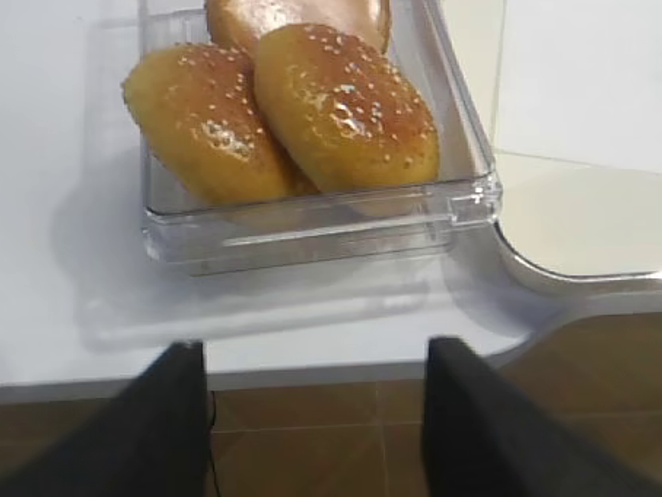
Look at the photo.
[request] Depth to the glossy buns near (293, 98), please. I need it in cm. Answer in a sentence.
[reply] It's about 25.2 centimetres away.
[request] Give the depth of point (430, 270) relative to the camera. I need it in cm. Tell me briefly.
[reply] Maybe 30.5 centimetres.
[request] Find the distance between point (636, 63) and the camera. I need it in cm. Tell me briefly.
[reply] 37.8 centimetres.
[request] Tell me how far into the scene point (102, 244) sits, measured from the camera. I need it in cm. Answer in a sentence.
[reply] That's 31.1 centimetres.
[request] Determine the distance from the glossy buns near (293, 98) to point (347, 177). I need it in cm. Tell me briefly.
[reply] Looks like 3.4 centimetres.
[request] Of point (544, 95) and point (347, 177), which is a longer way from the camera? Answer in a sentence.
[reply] That's point (544, 95).
